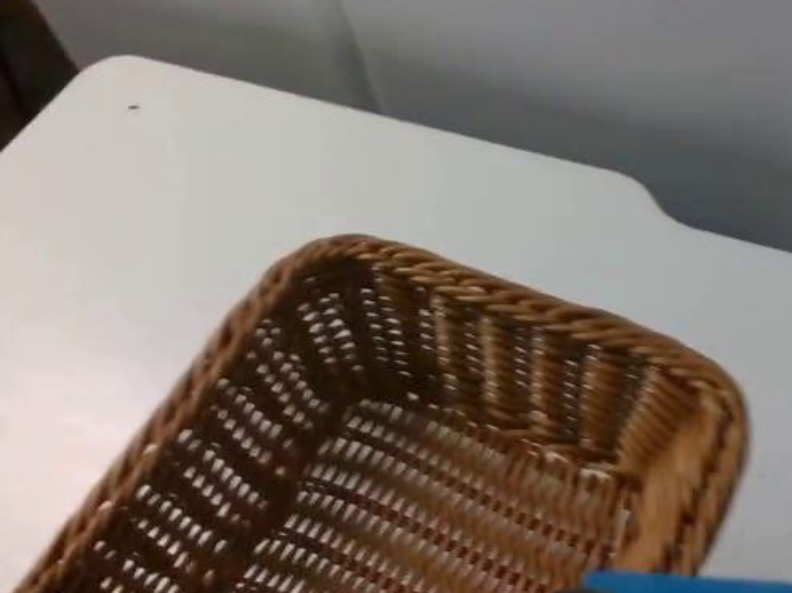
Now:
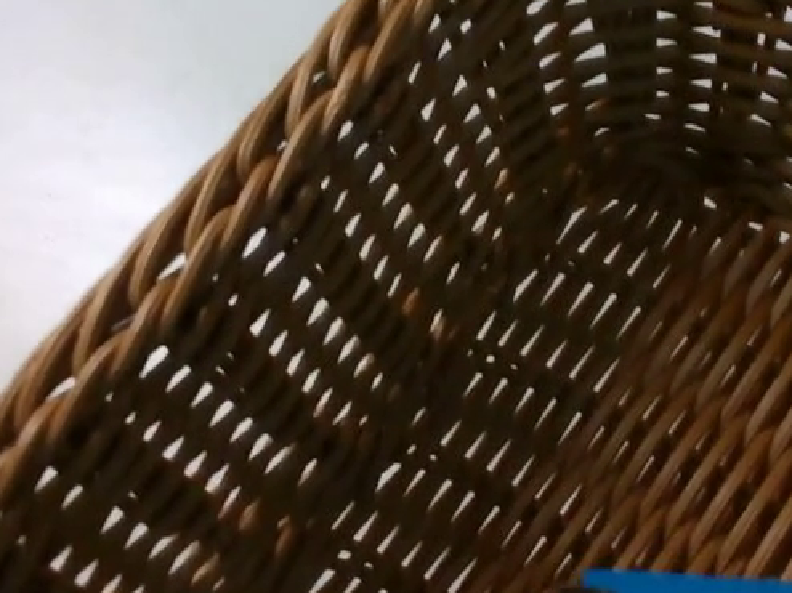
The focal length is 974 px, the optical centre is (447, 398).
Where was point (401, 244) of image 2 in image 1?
[256, 430]
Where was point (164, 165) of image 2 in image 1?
[134, 403]
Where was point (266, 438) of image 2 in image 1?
[197, 527]
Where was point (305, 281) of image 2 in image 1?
[209, 451]
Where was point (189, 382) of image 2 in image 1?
[159, 500]
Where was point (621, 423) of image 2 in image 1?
[382, 511]
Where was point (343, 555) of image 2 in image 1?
[239, 585]
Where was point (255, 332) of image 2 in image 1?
[187, 476]
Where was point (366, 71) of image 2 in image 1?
[228, 356]
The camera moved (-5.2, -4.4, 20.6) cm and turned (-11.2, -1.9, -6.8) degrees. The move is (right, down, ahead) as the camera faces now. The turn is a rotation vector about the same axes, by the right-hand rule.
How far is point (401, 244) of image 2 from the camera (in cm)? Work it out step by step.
In image 1: (256, 430)
Lens distortion: small
Without the rotation = (256, 430) rotated by (11.2, 1.9, 6.8) degrees = (296, 218)
Disparity in x = 296 - 401 = -105 px
Pixels from centre = 296 - 447 = -151 px
Depth = (focal length · move right - pixels from centre · move ahead) / disparity = (974 · (-5.2) - (-151) · 20.6) / (-105) = (-5064.8 - (-3110.6)) / (-105) = -1954.2 / (-105) = 18.6 cm
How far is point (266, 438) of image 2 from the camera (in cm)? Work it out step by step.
In image 1: (197, 527)
Lens distortion: small
Without the rotation = (197, 527) rotated by (11.2, 1.9, 6.8) degrees = (230, 308)
Disparity in y = 308 - 438 = -130 px
Pixels from centre = 308 - 398 = -90 px
Depth = (focal length · move down - pixels from centre · move ahead) / disparity = (974 · (-4.4) - (-90) · 20.6) / (-130) = (-4285.6 - (-1854)) / (-130) = -2431.6 / (-130) = 18.7 cm
